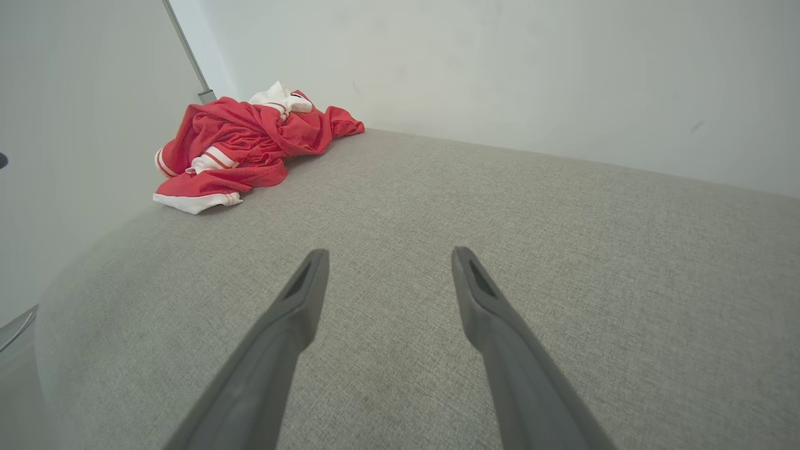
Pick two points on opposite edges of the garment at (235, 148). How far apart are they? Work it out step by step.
Actual span ~ 27.2 cm
Edge pixels: (159, 169), (353, 117)
Span in the image = sqrt((353 - 159)**2 + (169 - 117)**2) = 201 px
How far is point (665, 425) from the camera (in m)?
0.125
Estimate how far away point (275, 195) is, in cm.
34.0
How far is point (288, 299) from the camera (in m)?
0.086
